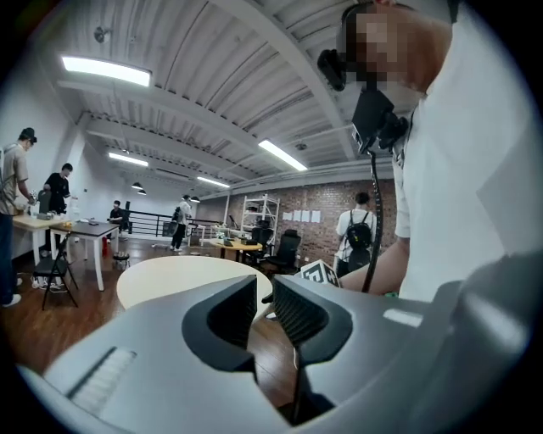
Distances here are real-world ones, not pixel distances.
Operator: distance the point at (x=269, y=180) and the point at (x=167, y=161)
Robot: roughly 9.0 feet
Operator: Given the point at (x=388, y=246) and the point at (x=221, y=162), return the one closer to the camera.
Robot: the point at (x=388, y=246)
Operator: The point at (x=269, y=180) vs the point at (x=206, y=110): is the first one farther from the camera? Write 1 for yes and 0 for no.
Robot: 1
Operator: From the camera, how far is the point at (x=260, y=220)?
Robot: roughly 7.1 feet
Operator: Guess how far the point at (x=167, y=161) is from the lens.
Robot: roughly 8.9 feet
Operator: What's the depth to the point at (x=254, y=189)?
Robot: roughly 11.2 feet
